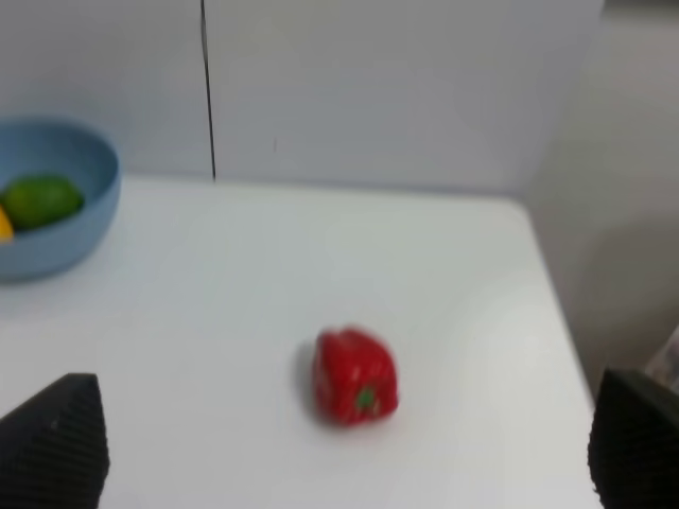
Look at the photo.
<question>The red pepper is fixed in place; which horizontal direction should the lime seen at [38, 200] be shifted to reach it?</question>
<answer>right</answer>
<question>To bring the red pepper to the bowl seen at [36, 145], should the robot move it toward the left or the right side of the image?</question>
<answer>left</answer>
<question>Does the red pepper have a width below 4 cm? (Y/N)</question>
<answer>N</answer>
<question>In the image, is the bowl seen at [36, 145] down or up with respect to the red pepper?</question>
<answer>up</answer>
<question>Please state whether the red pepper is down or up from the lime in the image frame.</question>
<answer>down</answer>
